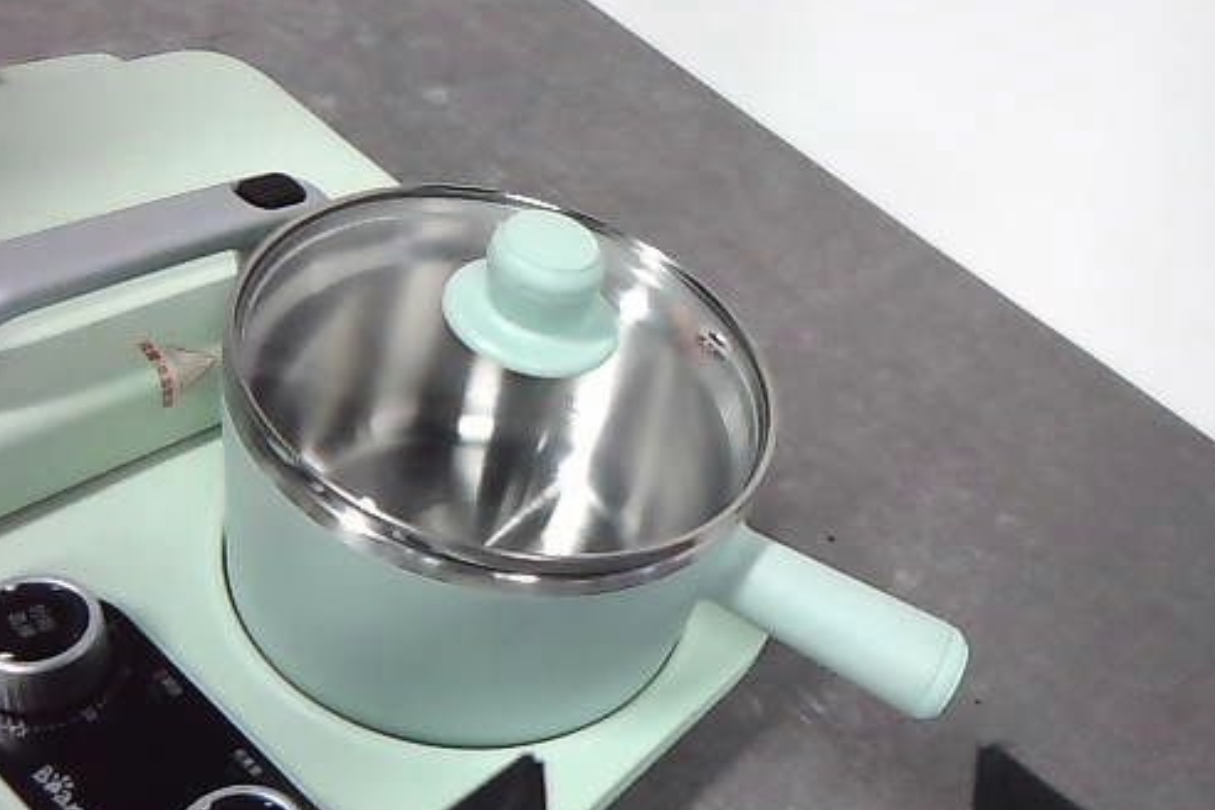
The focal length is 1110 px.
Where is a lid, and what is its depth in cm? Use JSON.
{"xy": [566, 438], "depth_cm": 35.7}
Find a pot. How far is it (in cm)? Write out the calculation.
Pixel: (445, 354)
Opposite edges: (569, 214), (602, 714)
Span in pixels = √((602 - 569)² + (714 - 214)²) = 501 px
Real span ≈ 15.3 cm
Depth = focal length · real span / span in pixels = 1110 · 15.3 / 501 = 33.9 cm
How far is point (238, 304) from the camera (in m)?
0.309
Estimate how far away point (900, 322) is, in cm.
68.0
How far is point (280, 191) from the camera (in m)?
0.368
